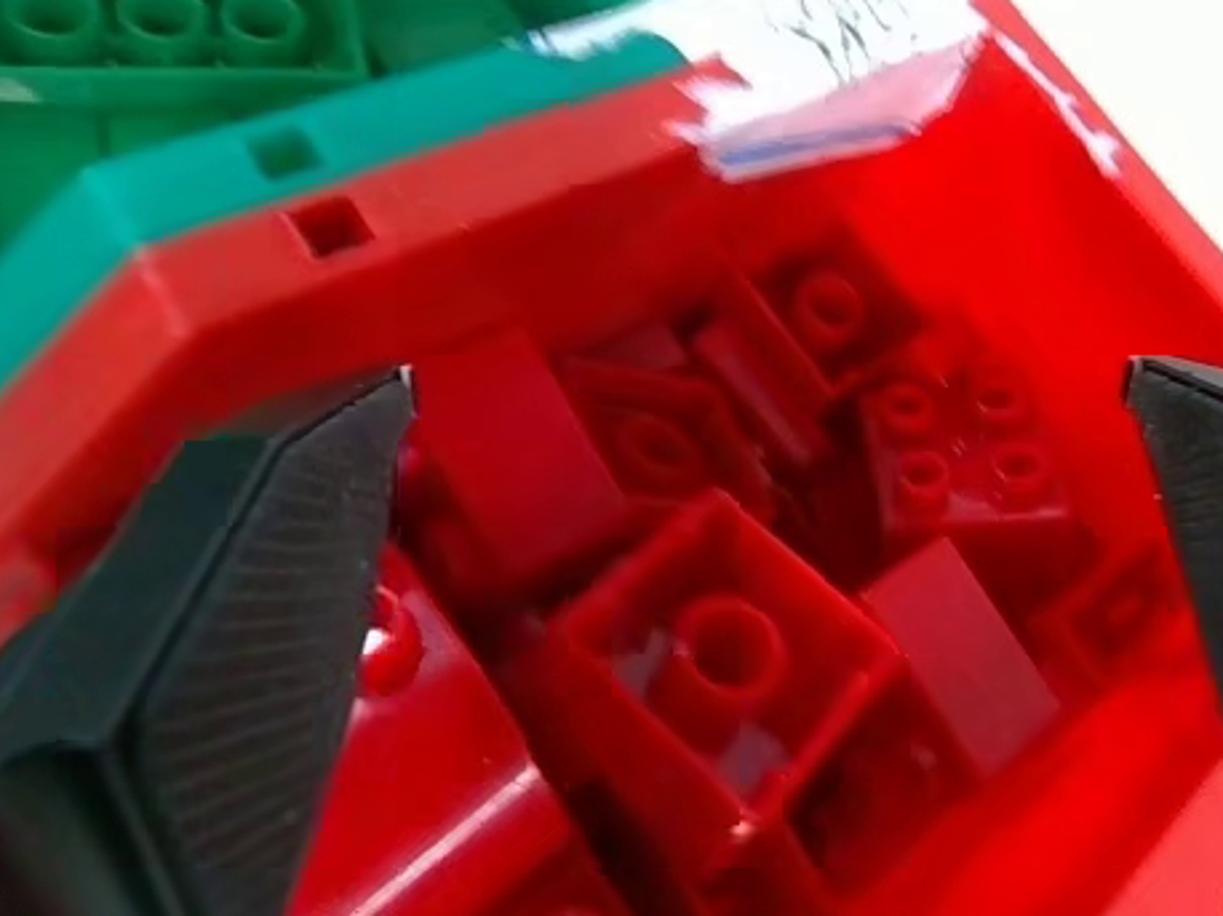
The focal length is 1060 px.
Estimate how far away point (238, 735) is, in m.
0.064
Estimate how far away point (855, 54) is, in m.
0.159
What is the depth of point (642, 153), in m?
0.132
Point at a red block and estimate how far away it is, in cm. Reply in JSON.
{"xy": [522, 471], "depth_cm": 13.7}
